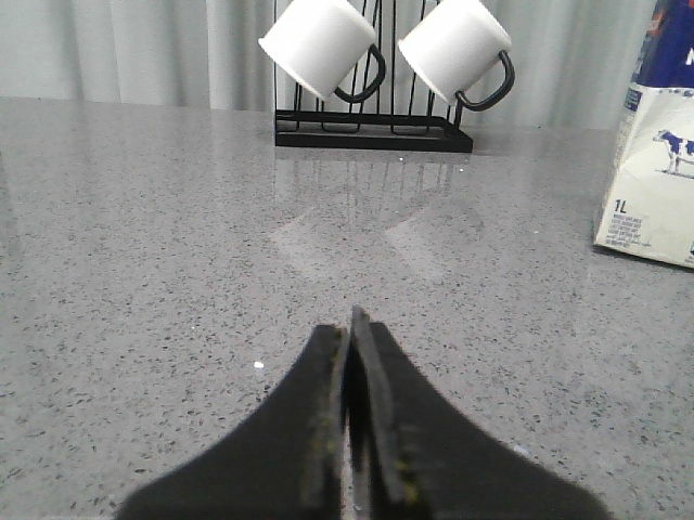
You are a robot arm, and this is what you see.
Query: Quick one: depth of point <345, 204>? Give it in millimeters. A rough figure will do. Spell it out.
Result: Four hundred thirty-four millimetres
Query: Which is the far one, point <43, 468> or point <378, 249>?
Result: Point <378, 249>
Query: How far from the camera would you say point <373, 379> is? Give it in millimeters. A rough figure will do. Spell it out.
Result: Ninety-one millimetres
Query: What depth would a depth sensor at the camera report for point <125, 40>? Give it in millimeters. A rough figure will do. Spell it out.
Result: Six hundred ninety-three millimetres
